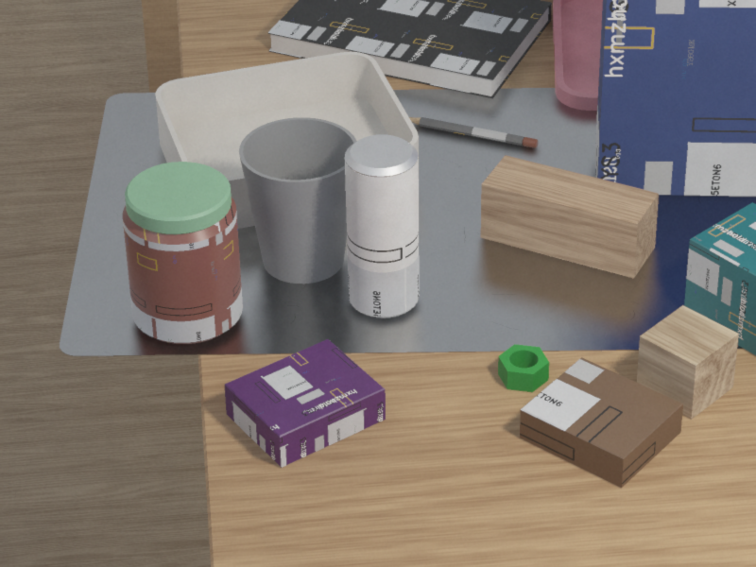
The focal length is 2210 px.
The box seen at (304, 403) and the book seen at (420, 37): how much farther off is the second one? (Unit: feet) 1.4
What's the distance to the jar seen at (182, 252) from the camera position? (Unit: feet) 5.2
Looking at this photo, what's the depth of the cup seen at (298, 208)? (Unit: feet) 5.4
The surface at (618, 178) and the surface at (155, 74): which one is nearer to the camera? surface at (618, 178)
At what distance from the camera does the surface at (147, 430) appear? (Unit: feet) 9.6
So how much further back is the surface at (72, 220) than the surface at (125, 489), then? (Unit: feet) 1.6
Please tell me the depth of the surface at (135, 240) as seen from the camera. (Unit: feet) 5.2
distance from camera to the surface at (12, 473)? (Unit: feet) 9.4
